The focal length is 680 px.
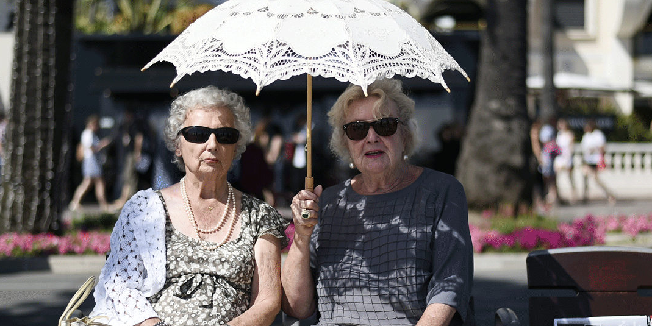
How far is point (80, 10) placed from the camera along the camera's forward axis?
62.3 ft

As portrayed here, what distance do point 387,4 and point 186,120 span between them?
41.2 inches

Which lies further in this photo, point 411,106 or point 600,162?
point 600,162

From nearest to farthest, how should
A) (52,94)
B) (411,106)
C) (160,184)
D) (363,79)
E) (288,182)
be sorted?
(363,79)
(411,106)
(52,94)
(160,184)
(288,182)

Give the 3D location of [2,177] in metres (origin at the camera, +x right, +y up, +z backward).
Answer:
(-4.02, -0.17, -8.47)

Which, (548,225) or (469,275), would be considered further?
(548,225)

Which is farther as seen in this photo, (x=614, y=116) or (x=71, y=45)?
(x=614, y=116)

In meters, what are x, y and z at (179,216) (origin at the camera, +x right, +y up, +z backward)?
(-0.66, -0.24, -3.07)

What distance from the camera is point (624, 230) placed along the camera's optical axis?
9.80 m

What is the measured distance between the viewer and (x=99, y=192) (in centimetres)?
1379

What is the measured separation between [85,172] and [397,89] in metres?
11.7

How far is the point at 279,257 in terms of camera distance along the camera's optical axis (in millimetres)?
3092

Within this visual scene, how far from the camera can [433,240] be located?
2925 millimetres

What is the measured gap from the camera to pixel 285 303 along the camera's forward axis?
303 cm

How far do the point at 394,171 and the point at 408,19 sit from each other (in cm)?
68

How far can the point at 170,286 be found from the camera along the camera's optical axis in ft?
9.63

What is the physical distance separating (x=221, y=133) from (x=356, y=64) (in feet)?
2.72

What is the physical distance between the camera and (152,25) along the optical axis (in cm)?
1780

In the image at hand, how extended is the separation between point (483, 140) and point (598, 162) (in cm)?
721

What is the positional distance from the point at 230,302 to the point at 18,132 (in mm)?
6478

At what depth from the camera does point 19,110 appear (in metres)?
8.41

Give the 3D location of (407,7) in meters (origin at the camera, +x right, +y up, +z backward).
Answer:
(2.41, 4.61, -20.26)

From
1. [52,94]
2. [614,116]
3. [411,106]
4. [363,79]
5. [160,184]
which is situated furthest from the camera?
[614,116]
